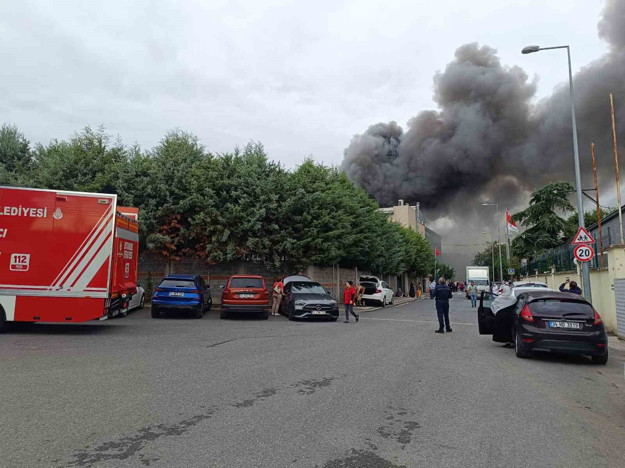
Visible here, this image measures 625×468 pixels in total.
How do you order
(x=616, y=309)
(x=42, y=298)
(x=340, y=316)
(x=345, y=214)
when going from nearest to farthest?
(x=42, y=298), (x=616, y=309), (x=340, y=316), (x=345, y=214)

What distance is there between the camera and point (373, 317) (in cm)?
2058

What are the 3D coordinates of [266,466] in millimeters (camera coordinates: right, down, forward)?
(-353, 1791, 3695)

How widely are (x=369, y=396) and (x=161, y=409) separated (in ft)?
8.20

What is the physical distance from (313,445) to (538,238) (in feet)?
147

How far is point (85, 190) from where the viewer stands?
2247 cm

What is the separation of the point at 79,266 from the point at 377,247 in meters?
25.2

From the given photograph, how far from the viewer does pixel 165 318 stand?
17094 mm

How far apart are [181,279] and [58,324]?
4.43 meters

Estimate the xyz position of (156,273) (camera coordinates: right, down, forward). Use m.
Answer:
(-7.67, 1.97, 23.67)

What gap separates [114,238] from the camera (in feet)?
39.5

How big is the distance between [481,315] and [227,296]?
9.13m

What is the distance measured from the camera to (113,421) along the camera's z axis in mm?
4766

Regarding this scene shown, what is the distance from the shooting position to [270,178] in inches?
894

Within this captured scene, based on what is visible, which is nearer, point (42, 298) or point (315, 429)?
point (315, 429)

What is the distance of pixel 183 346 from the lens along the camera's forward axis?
1004cm

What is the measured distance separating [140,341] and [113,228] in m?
2.91

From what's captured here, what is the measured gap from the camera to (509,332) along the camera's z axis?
10.8 metres

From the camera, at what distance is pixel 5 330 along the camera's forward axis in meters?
12.0

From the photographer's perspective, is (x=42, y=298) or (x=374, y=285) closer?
(x=42, y=298)

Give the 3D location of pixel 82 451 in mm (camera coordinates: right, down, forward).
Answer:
(-1891, 1788, 3947)

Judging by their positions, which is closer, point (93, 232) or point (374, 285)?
point (93, 232)

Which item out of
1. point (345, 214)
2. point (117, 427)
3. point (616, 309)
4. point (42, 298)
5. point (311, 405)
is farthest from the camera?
point (345, 214)
